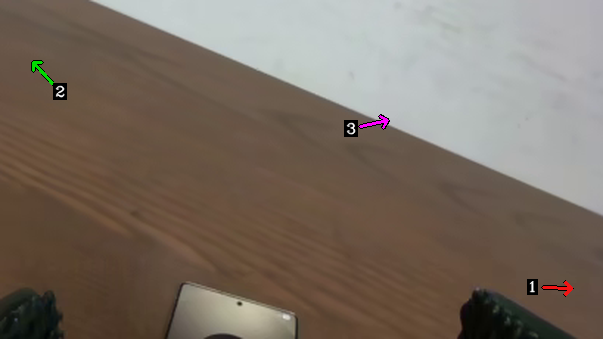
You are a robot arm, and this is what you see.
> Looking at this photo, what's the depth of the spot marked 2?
It's roughly 428 mm from the lens.
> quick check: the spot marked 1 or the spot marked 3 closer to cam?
Looks like the spot marked 1.
